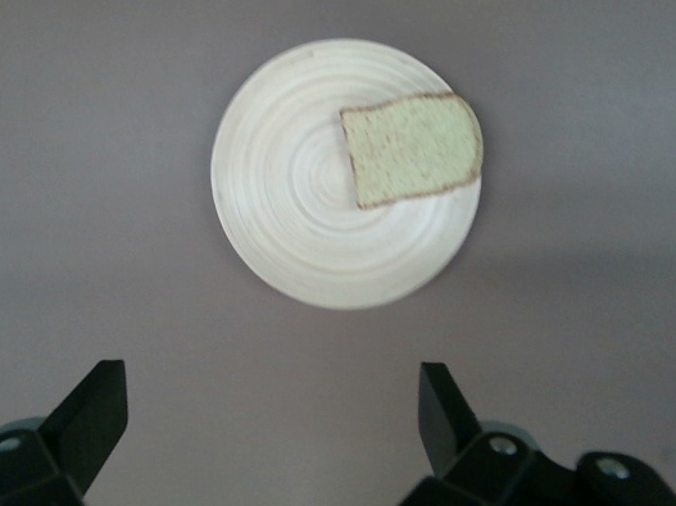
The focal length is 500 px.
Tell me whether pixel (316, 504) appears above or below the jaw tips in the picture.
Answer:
below
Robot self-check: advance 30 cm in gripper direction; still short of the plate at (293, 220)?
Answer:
yes
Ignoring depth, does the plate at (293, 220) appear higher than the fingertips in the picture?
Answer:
yes
